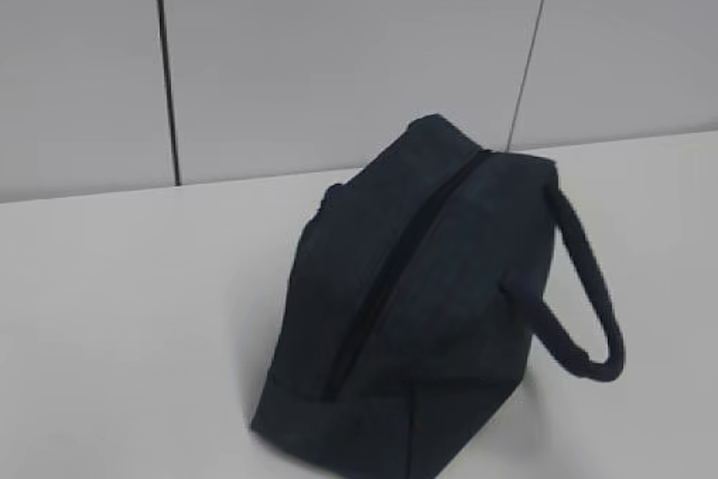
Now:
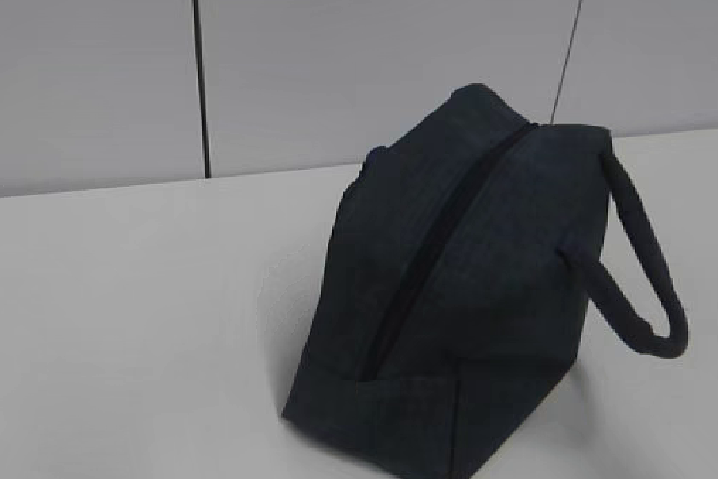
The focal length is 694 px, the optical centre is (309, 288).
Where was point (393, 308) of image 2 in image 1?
[350, 338]
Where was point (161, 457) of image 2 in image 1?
[136, 471]
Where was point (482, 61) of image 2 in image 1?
[446, 68]
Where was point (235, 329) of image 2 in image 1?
[206, 343]
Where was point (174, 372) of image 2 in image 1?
[148, 387]
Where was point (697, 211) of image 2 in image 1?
[648, 216]
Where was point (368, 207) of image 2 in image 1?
[326, 243]
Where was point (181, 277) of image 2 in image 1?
[154, 290]
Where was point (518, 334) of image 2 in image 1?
[466, 359]
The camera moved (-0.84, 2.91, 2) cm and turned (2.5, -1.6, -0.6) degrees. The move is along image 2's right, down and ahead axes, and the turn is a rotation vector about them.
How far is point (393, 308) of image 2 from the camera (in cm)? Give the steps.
Match in image 1: (350, 338)
Lens distortion: small
With the camera's turn undone = (350, 338) rotated by (-2.5, 1.6, 0.6) degrees = (369, 369)
Shift in y = 369 - 308 = 61 px
Pixels from centre = 369 - 288 = 81 px
Depth = (focal length · move down - pixels from centre · move ahead) / shift = (694 · 2.91 - 81 · 2) / 61 = (2019.54 - 162) / 61 = 1857.54 / 61 = 30.5 cm
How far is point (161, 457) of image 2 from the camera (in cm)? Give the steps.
Match in image 1: (136, 471)
Lens distortion: small
With the camera's turn undone = (136, 471) rotated by (-2.5, 1.6, 0.6) degrees = (152, 501)
Shift in y = 501 - 457 = 44 px
Pixels from centre = 501 - 288 = 213 px
Depth = (focal length · move down - pixels from centre · move ahead) / shift = (694 · 2.91 - 213 · 2) / 44 = (2019.54 - 426) / 44 = 1593.54 / 44 = 36.2 cm
